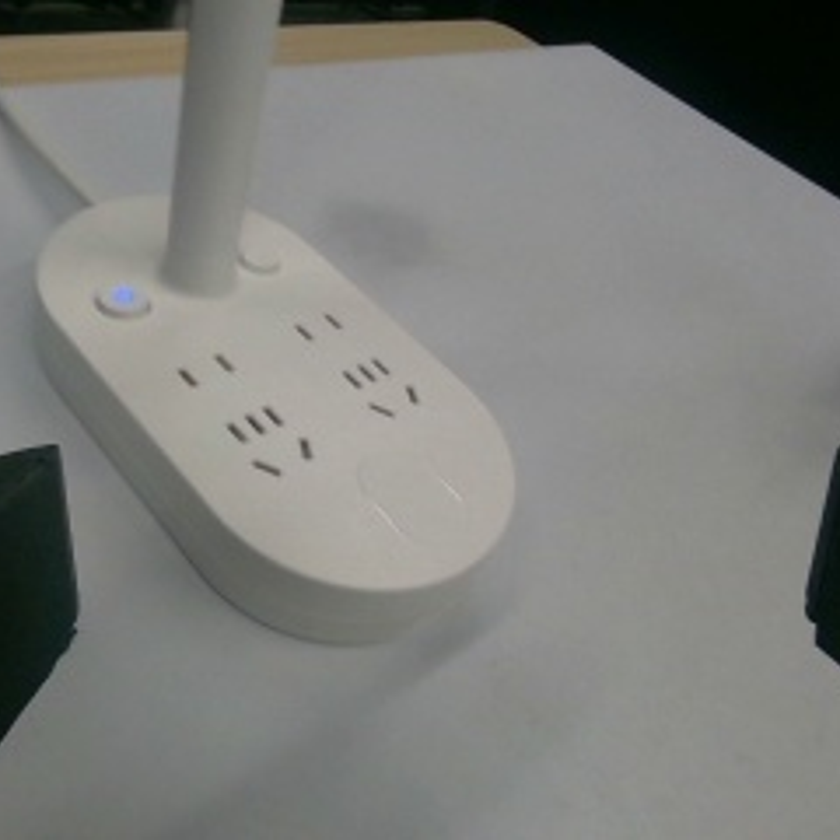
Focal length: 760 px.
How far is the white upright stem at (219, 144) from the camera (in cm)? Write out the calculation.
Real size ≈ 2.0 cm
Endpoints: (181, 139), (254, 149)
Size in the image = √((254 − 181)² + (149 − 139)²) = 74 px
Depth = focal length × real size / size in the image = 760 × 2.0 / 74 = 20.5 cm
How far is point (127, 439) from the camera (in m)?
0.212
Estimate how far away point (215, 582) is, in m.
0.203
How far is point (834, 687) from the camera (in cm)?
24.3
